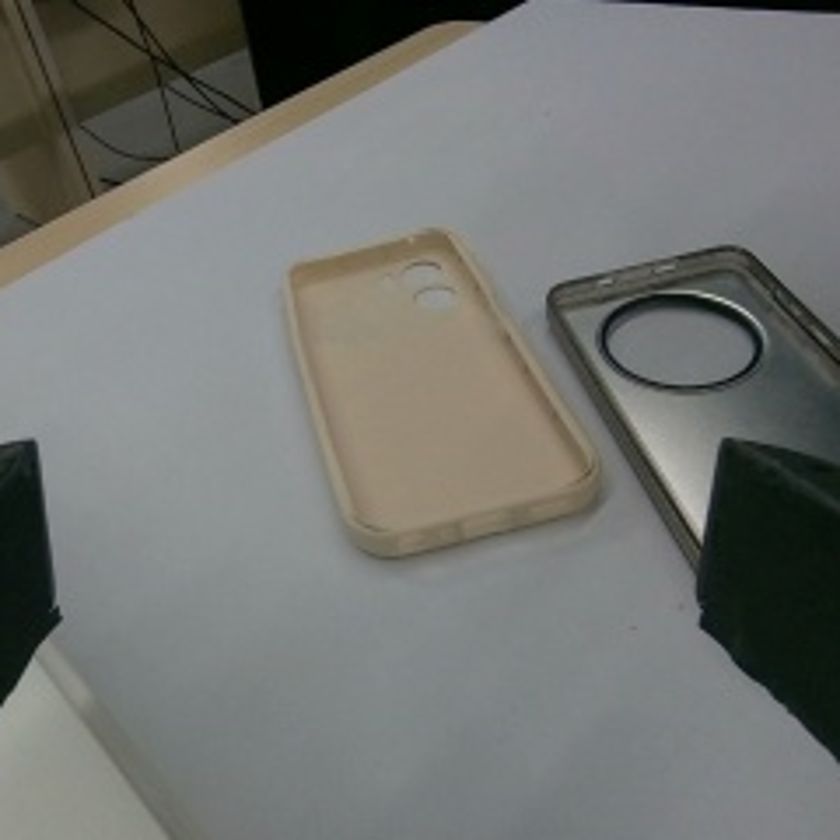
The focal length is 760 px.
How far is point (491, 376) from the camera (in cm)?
28.3
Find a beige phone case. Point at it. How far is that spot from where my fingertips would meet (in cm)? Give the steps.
Where the fingertips would meet: at (378, 470), depth ≈ 11.4 cm
Beige phone case: at (460, 460), depth ≈ 25.5 cm
Forward = object depth - fingertip depth = 25.5 - 11.4 = 14.1 cm
Right of the fingertips ≈ 3.9 cm
Down from the fingertips ≈ 0.6 cm
Distance = sqrt(forward^2 + right^2 + down^2) = sqrt(14.1^2 + 3.9^2 + 0.6^2) = 14.6 cm
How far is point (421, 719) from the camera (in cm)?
19.2
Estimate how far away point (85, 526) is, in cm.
26.3
